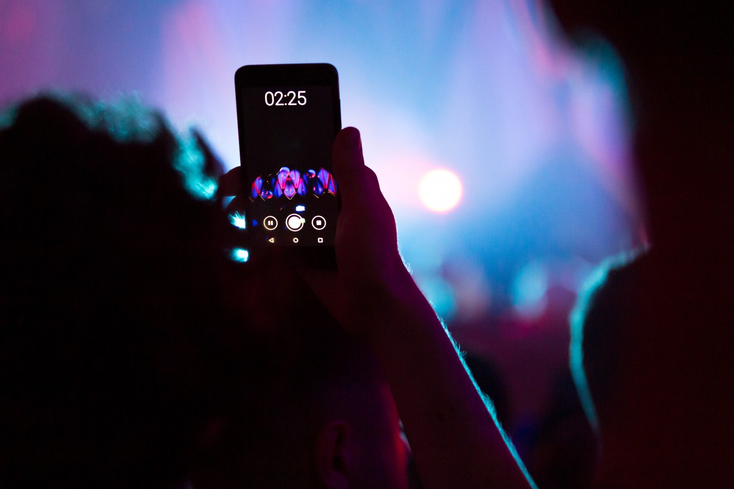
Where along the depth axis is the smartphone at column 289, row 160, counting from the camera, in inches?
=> approx. 13 inches
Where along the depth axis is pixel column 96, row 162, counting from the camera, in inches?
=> approx. 9 inches
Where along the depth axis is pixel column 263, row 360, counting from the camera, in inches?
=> approx. 11 inches
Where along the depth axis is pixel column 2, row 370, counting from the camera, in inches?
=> approx. 8 inches
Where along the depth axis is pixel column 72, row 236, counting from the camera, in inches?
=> approx. 9 inches
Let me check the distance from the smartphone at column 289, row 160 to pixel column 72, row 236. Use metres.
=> approx. 0.15 metres
